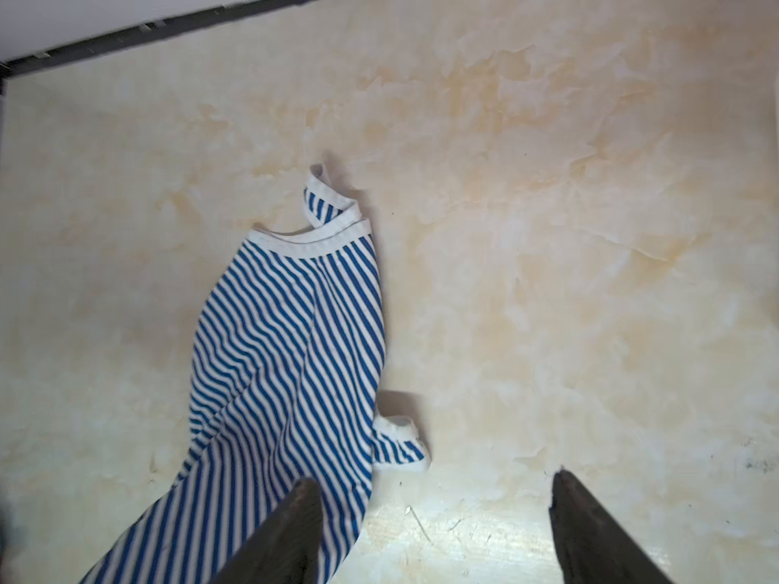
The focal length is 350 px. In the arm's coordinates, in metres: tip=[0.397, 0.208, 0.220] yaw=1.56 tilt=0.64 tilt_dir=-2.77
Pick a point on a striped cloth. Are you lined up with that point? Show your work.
Striped cloth: at (288, 338)
Where the gripper would land if lowered vertically: (496, 389)
Gap right in the picture ≈ -0.200 m
Gap up in the picture ≈ 0.040 m
Picture right, in the arm's axes = (cos(yaw), sin(yaw)) = (cos(1.56), sin(1.56)) = (0.011, 1.000)
Picture up, in the arm's axes = (-sin(yaw), cos(yaw)) = (-1.000, 0.011)
Move = gap right × picture right + gap up × picture up = -0.200 × (0.011, 1.000) + 0.040 × (-1.000, 0.011) = (-0.042, -0.200) m
Goal = tip + move = (0.397, 0.208) + (-0.042, -0.200) = (0.355, 0.008) m
Length of the move = √((-0.042)² + (-0.200)²) = 0.204 m
Lined up (within 0.02 m)? 0.204 ≥ 0.02, so no
